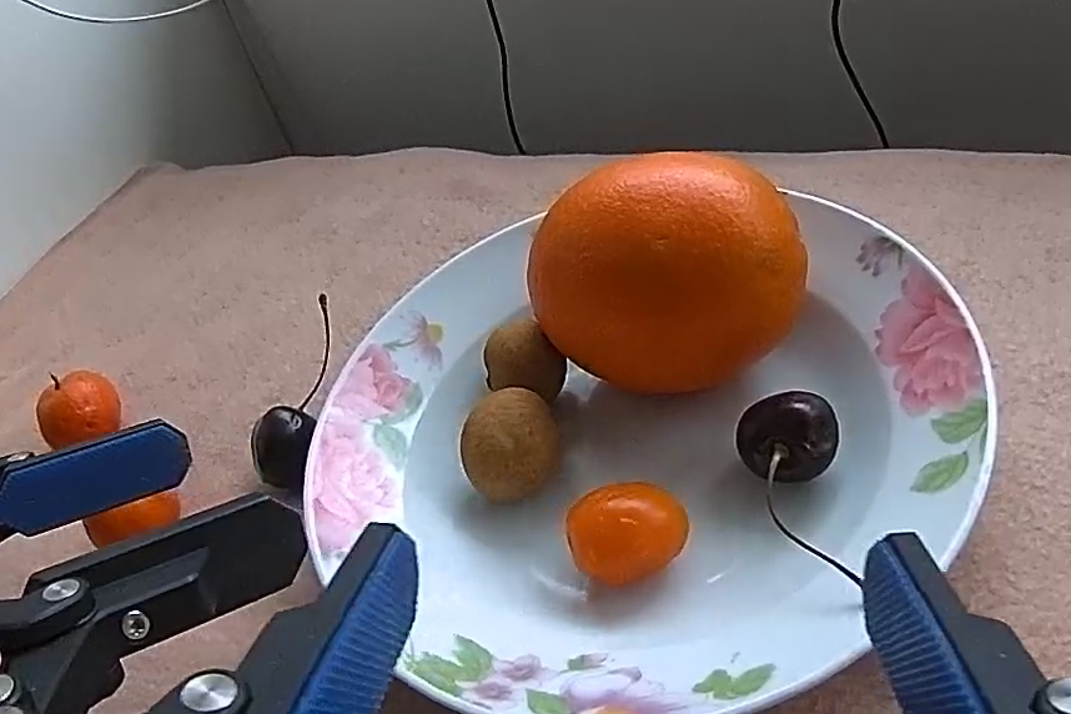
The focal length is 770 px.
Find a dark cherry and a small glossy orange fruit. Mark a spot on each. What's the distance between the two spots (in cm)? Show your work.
Dark cherry: at (798, 423), depth ≈ 18.2 cm
Small glossy orange fruit: at (624, 531), depth ≈ 17.2 cm
Offset across the image ≈ 4.8 cm
Depth offset = 18.2 − 17.2 = 1.0 cm
Straight-line distance = √(offset across the image² + depth offset²) = √(4.8² + 1.0²) = 4.9 cm
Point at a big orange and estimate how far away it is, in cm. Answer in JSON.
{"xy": [673, 260], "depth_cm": 18.3}
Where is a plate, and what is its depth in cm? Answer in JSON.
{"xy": [742, 621], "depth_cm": 15.6}
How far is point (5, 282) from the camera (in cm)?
39.5
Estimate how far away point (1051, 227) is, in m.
0.246
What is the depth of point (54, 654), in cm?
8.3
